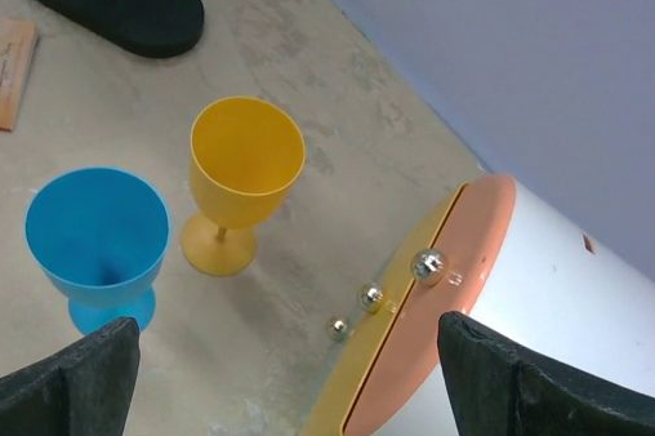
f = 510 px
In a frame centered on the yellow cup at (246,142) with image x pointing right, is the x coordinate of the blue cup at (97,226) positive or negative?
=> negative
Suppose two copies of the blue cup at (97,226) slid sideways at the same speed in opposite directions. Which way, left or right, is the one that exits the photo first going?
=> left
